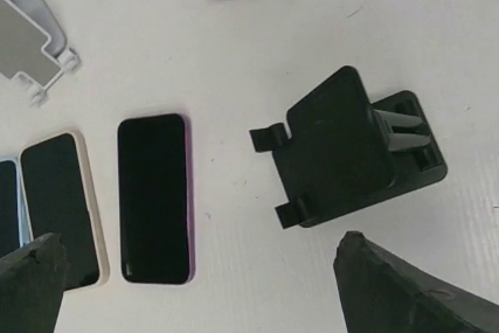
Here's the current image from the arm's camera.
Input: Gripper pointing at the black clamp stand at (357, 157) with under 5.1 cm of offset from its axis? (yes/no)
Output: No
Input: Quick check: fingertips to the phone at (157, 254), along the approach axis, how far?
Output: Around 15.1 cm
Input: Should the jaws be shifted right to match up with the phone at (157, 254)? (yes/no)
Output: No
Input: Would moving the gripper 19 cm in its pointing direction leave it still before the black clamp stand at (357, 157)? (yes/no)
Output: No
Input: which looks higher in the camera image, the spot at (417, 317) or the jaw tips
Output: The jaw tips
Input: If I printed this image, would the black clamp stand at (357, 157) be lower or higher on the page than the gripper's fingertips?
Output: Higher
